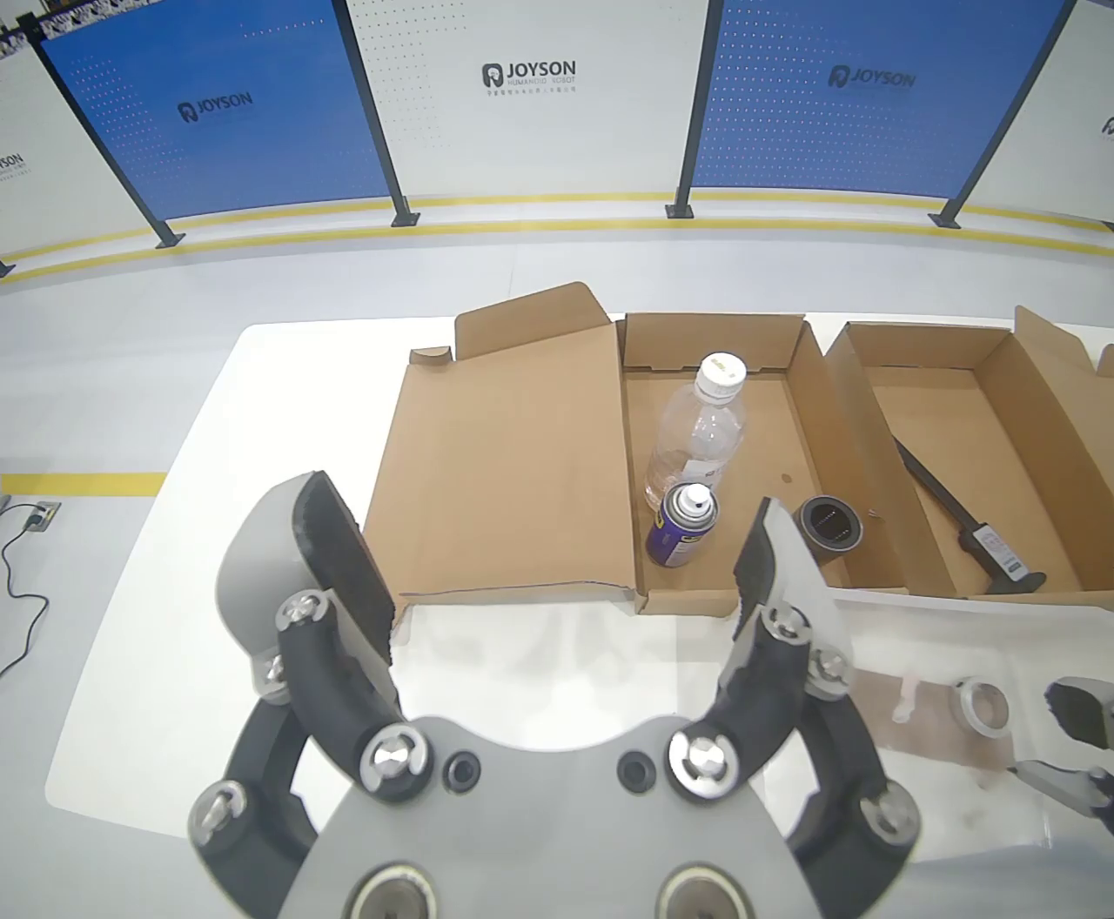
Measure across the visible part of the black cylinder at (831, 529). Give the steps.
Real size ~ 5.1 cm
Edges: (815, 496), (844, 553)
Apparent size = sqrt((844 - 815)**2 + (553 - 496)**2) = 64 px
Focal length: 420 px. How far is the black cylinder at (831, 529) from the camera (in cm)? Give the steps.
Distance = focal length * real size / apparent size = 420 * 5.1 / 64 = 33.5 cm
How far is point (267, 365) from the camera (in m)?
0.56
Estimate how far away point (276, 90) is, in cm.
174.1
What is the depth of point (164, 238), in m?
2.34
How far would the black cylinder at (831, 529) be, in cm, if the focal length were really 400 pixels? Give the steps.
Distance = focal length * real size / apparent size = 400 * 5.1 / 64 = 31.9 cm
